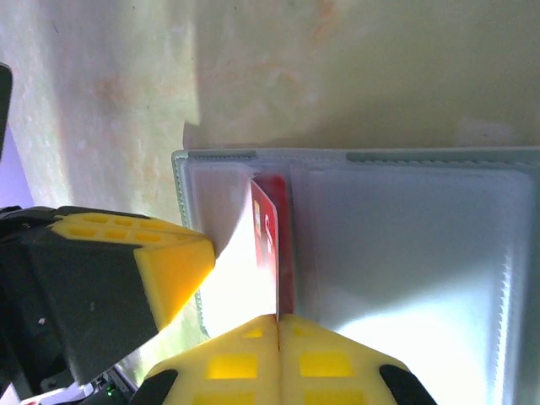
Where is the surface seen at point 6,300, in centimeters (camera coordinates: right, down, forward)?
(-9.1, 3.4, 11.2)

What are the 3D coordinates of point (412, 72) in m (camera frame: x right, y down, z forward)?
(0.035, -0.033, 0.082)

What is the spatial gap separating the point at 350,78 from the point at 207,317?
0.492 ft

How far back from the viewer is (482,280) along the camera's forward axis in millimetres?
76

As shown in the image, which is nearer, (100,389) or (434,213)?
(434,213)

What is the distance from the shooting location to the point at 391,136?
90 mm

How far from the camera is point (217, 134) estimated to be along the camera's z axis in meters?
0.143

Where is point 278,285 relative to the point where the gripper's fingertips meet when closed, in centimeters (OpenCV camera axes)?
(0.0, -1.0, 1.4)

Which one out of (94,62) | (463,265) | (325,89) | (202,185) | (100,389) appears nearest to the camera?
(463,265)

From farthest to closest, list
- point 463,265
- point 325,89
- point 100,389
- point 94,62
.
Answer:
point 100,389 → point 94,62 → point 325,89 → point 463,265

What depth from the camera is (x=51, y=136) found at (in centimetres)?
32.9

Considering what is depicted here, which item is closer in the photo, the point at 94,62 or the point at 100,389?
the point at 94,62

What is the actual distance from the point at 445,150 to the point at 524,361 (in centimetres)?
5.2

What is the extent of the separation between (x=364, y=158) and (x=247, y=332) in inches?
2.26

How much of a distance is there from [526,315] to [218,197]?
0.113 meters

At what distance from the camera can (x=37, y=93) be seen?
32.0 centimetres

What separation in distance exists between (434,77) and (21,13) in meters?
0.360

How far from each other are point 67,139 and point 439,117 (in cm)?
31.3

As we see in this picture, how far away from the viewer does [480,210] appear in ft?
0.239

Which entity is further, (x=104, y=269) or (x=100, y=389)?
(x=100, y=389)

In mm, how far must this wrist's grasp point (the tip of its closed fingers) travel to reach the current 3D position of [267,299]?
31

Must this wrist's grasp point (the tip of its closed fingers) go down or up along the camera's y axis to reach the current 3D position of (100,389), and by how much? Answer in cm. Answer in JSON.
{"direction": "down", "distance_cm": 19.5}

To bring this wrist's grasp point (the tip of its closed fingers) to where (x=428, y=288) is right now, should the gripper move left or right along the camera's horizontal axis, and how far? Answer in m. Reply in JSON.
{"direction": "right", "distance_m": 0.040}

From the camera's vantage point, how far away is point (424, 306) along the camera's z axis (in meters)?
0.089

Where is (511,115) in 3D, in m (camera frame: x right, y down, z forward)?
(0.052, -0.019, 0.070)

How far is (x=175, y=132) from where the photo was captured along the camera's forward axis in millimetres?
166

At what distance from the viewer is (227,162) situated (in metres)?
0.137
